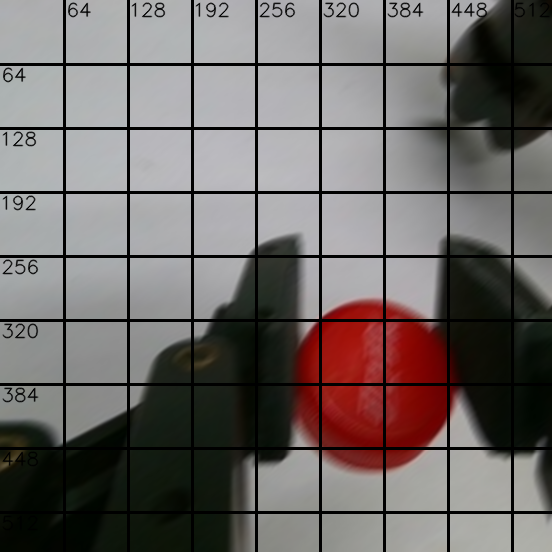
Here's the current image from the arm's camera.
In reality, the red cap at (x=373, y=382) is three centimetres wide.
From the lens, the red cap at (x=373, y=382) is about nine centimetres away.
